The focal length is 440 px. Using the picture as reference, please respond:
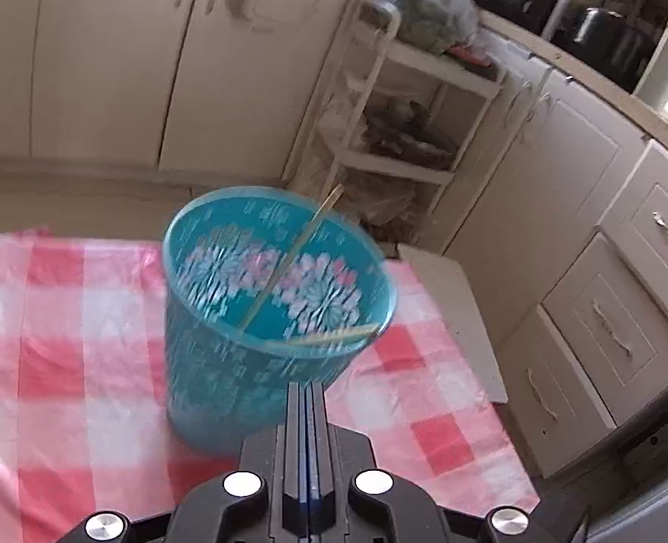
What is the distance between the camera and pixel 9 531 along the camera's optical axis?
186 millimetres

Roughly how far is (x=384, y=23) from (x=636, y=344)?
2.733 ft

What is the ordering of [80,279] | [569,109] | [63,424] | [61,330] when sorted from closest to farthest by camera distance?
[63,424], [61,330], [80,279], [569,109]

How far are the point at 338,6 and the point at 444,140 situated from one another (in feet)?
1.47

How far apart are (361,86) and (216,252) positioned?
791 millimetres

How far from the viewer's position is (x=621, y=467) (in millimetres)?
1093

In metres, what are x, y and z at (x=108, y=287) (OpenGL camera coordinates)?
(-0.205, -0.014, -0.365)

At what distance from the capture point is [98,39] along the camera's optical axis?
82.3 centimetres

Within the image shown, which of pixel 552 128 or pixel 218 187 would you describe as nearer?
pixel 552 128

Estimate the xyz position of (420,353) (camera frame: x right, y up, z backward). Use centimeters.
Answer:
(9.4, -8.8, -46.3)

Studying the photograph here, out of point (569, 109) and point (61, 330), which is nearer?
point (61, 330)

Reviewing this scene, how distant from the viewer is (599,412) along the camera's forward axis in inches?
29.39

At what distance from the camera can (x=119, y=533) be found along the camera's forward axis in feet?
0.19

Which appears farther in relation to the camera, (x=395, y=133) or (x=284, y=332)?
(x=395, y=133)

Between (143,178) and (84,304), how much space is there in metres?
0.92

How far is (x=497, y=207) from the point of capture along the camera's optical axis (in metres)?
1.05

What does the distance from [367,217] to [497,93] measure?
492mm

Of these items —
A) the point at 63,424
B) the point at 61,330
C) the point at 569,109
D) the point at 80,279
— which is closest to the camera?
the point at 63,424

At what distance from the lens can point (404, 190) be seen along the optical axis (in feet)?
4.11

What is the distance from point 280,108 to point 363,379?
0.91 metres

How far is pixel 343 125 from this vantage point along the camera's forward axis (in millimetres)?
999

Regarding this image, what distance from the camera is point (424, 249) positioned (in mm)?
1282

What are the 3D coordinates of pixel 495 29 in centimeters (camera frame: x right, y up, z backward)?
(45.5, 66.1, -101.9)
